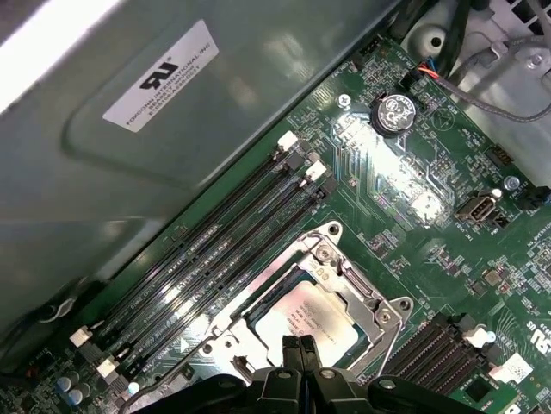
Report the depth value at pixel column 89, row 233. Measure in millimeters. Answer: 124
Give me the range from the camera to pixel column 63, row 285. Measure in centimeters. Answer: 15.5
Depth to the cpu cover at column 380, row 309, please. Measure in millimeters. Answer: 178
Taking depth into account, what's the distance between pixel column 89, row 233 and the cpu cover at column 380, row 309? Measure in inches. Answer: 5.6
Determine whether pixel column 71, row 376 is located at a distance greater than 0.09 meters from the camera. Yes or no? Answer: yes
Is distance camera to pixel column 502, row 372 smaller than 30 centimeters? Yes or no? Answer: yes
